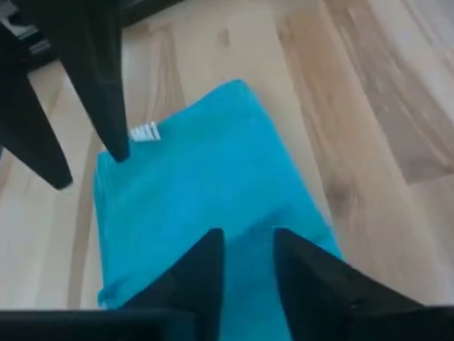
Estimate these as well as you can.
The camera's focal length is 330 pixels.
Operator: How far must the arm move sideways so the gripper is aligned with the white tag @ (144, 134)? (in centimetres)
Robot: left by 7.3 cm
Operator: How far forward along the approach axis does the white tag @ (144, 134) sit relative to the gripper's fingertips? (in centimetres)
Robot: 18.4 cm
